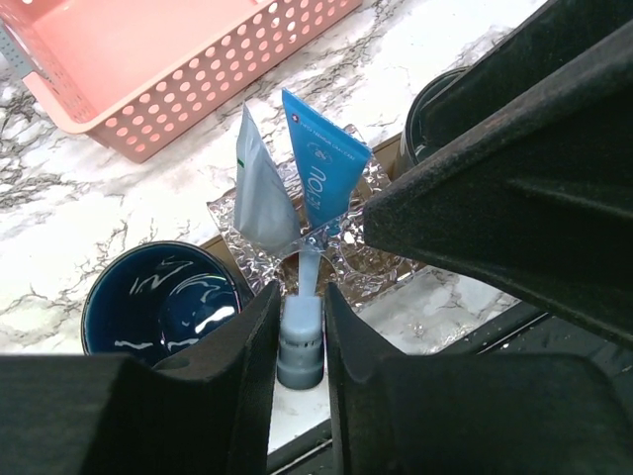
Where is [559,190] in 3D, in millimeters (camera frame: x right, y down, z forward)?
(40, -9, 65)

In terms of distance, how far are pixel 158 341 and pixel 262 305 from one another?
18.8 cm

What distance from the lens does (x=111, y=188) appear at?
0.34m

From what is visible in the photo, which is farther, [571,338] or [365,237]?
[571,338]

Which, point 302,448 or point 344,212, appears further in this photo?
point 302,448

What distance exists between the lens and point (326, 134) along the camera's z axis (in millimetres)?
161

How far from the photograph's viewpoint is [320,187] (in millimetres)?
199

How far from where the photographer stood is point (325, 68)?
0.36 m

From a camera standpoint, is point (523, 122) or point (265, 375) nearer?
point (523, 122)

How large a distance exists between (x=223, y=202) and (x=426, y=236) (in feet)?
0.54

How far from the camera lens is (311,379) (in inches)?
4.71

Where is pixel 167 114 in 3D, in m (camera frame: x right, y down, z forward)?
(-0.123, -0.104, 0.312)

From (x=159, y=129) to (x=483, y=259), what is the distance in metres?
0.31

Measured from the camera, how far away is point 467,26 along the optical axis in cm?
36.7

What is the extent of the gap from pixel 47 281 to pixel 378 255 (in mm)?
289

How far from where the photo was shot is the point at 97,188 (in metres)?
0.34

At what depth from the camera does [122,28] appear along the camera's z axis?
37.2cm
